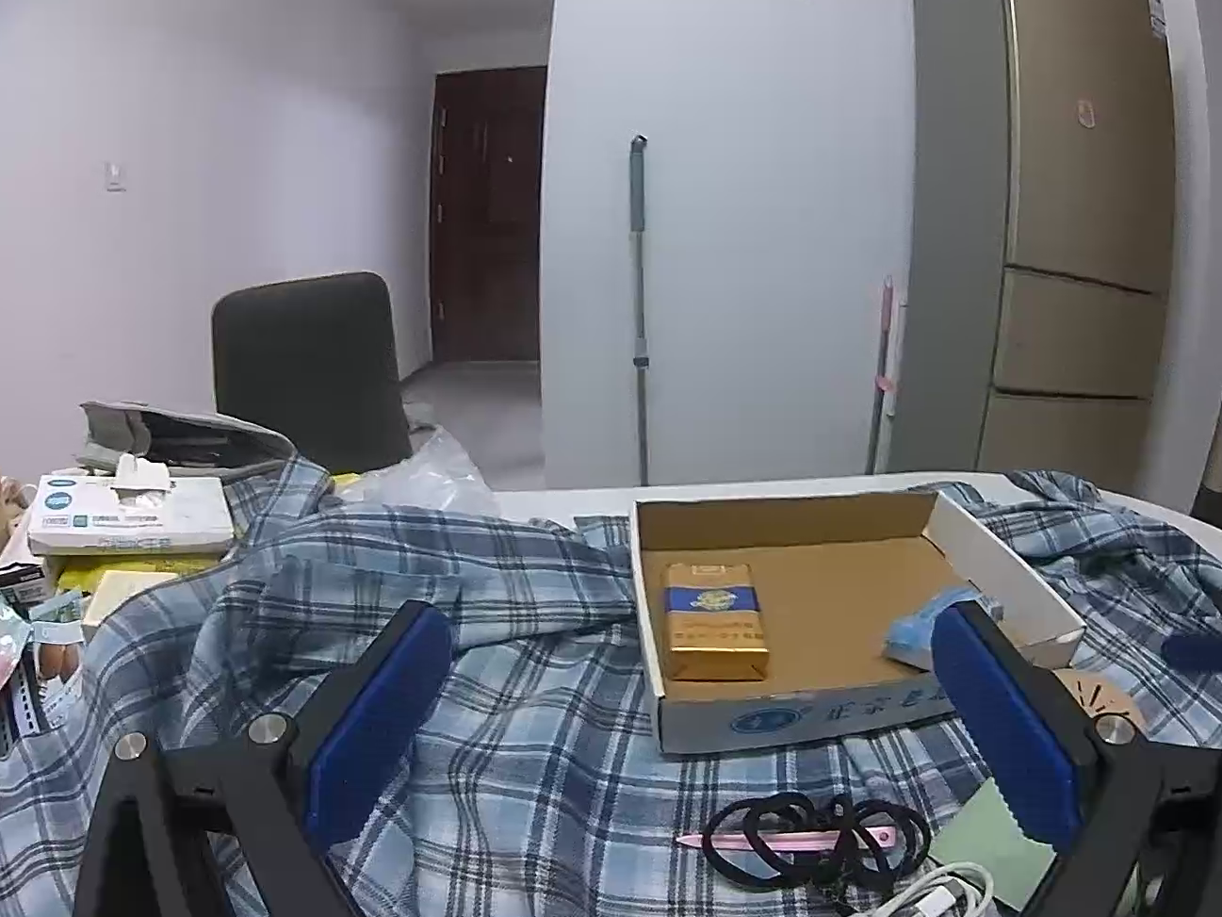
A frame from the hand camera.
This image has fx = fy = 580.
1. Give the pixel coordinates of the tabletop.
(562, 502)
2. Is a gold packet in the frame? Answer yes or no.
Yes.
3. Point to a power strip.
I don't see a power strip.
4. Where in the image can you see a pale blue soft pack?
(915, 635)
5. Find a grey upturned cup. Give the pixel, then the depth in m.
This photo doesn't show any grey upturned cup.
